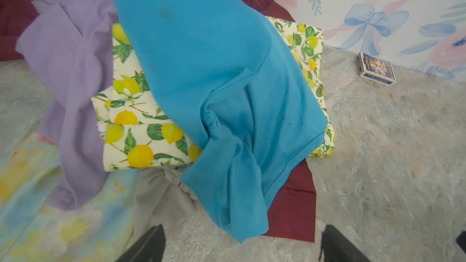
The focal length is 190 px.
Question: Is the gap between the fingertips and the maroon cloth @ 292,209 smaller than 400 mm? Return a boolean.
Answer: True

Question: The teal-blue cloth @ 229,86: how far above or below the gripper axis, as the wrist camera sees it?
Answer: Up by 39 mm

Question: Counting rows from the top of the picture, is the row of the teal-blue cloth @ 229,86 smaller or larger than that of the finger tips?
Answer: Smaller

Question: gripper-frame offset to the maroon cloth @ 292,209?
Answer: Right by 77 mm, down by 139 mm, forward by 137 mm

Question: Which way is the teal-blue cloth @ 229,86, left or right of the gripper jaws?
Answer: Left

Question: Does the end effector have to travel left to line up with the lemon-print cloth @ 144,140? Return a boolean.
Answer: True

